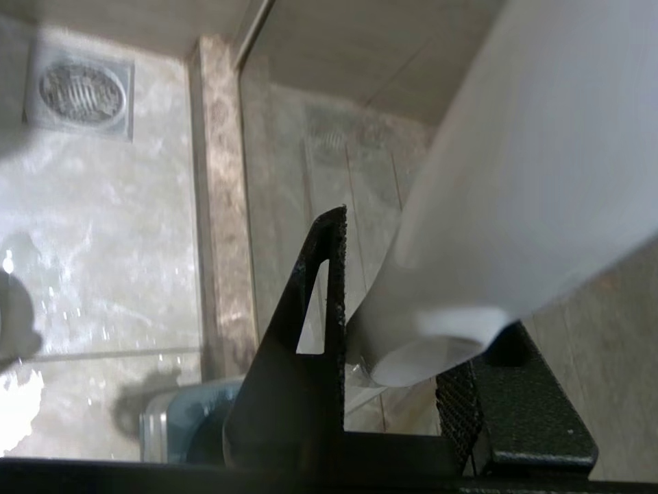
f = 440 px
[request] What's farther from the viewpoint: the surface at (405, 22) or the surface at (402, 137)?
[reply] The surface at (402, 137)
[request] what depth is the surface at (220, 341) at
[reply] 44.9 cm
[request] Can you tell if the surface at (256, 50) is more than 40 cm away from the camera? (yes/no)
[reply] Yes
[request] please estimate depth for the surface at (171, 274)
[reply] 48.6 cm
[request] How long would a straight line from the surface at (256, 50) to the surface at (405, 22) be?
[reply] 17.8 cm
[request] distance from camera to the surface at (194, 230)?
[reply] 51.4 cm
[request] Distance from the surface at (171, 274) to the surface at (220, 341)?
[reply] 9.7 cm
